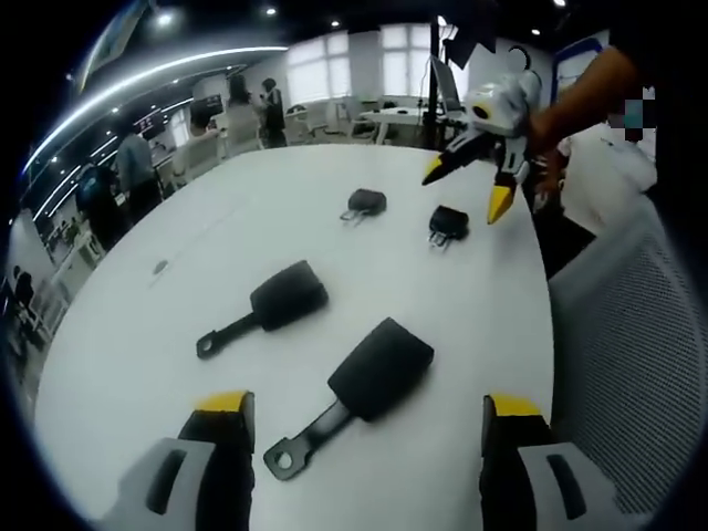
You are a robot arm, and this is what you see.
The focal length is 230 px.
the spot at pixel (388, 91) vs the spot at pixel (232, 201) depth delta: 114in.
the spot at pixel (401, 316) depth: 9in.
range to the spot at pixel (433, 169): 11in.
front-most of the spot at pixel (443, 292), the spot at pixel (325, 228): The spot at pixel (443, 292).
estimated depth of the spot at pixel (426, 371): 7in.
real distance the spot at pixel (232, 201) to the spot at pixel (433, 169): 17in.
